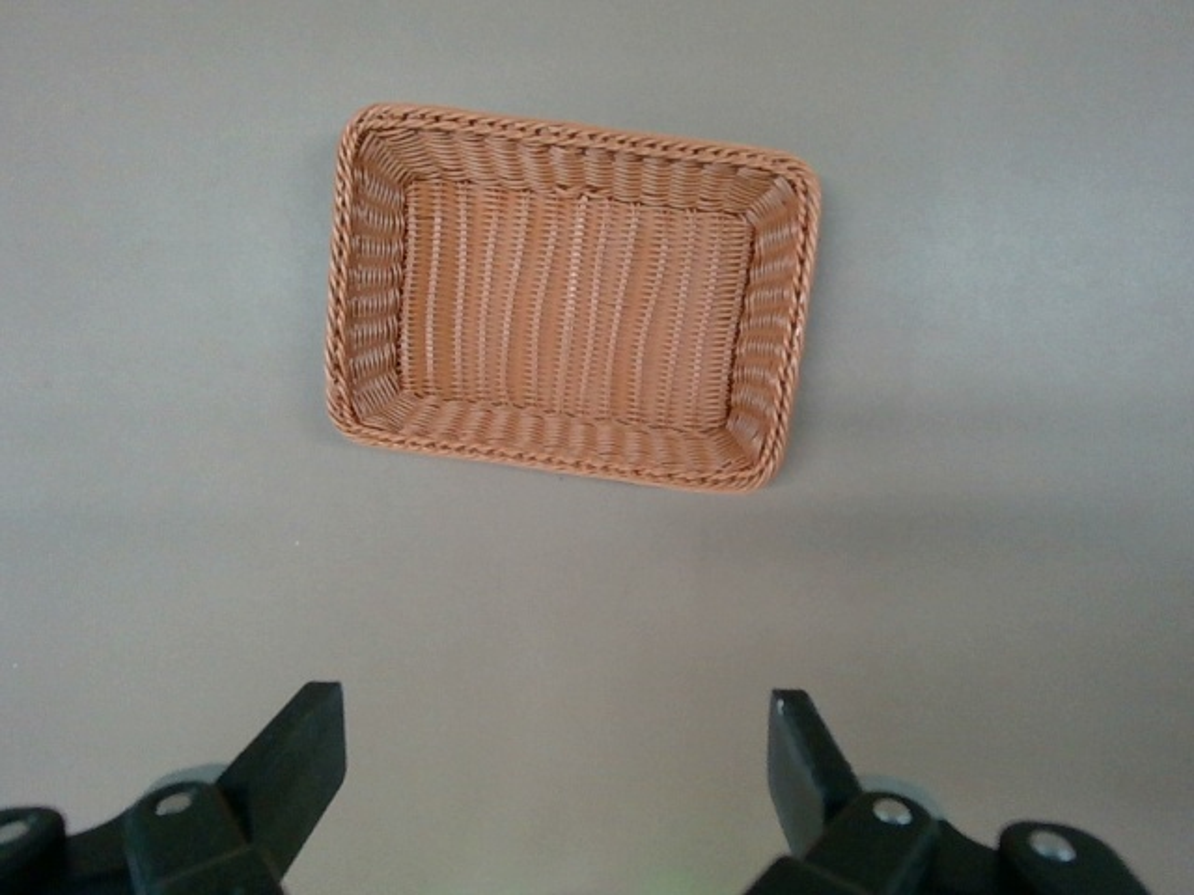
| the woven orange tray seen at (566, 297) width across (meters) | 0.244 |
| the woven orange tray seen at (566, 297) maximum length (meters) | 0.343 |
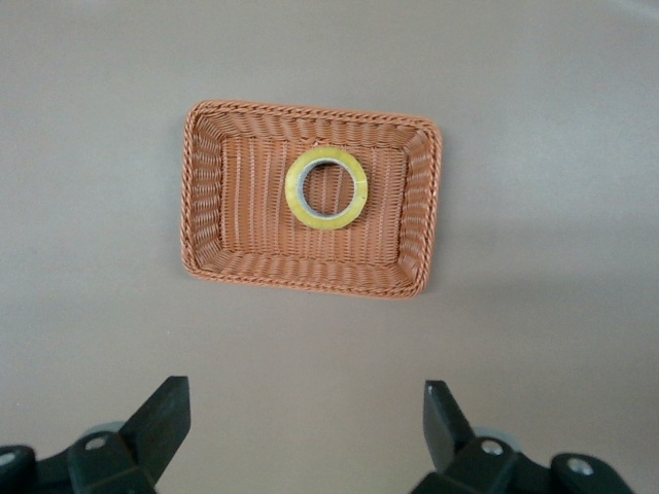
| the tape seen at (316, 156) width across (meters) | 0.113 |
